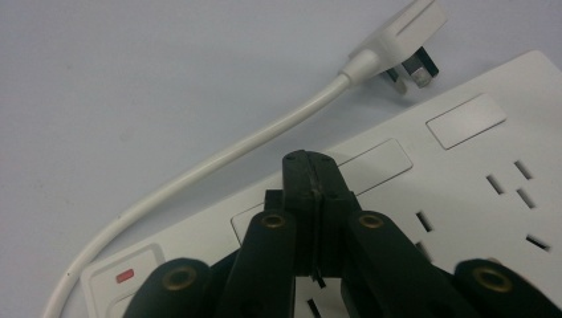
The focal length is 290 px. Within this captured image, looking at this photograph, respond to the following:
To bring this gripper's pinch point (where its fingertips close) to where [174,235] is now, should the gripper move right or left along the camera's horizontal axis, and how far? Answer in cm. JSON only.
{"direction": "left", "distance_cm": 5.0}

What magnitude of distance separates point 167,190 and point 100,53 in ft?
0.36

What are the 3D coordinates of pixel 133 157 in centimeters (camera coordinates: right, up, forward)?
(-7.8, 0.1, 15.2)

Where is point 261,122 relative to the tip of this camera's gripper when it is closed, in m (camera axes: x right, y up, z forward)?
(-0.019, 0.025, 0.039)

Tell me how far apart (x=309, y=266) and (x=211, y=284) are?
0.03 meters

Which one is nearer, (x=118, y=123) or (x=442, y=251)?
(x=442, y=251)

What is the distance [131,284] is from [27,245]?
7.8cm

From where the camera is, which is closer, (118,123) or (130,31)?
(118,123)

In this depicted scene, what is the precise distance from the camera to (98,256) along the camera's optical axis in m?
0.14

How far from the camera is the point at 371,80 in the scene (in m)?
0.15

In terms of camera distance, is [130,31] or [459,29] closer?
[459,29]

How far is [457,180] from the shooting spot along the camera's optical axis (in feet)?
0.36

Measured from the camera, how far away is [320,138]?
0.479 feet

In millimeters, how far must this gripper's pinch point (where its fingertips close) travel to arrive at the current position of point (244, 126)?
54

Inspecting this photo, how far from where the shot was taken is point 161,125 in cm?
15.6

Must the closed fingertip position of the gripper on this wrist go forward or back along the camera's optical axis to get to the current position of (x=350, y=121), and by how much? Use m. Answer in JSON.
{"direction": "forward", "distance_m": 0.035}

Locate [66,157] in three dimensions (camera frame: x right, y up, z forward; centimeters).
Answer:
(-11.6, 0.1, 15.5)

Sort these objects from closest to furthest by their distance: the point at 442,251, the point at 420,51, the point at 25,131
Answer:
the point at 442,251 < the point at 420,51 < the point at 25,131

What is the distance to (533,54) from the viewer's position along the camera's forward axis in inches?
4.85

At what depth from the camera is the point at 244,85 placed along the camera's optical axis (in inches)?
6.29

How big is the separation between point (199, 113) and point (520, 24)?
0.18 meters

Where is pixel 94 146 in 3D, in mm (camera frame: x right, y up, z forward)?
(-101, 7, 156)

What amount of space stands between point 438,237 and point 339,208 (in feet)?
0.17

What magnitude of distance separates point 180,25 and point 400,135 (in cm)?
14.5

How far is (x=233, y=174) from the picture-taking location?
0.14 m

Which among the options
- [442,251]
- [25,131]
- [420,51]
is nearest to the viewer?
[442,251]

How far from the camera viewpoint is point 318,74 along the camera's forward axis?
15.8 centimetres
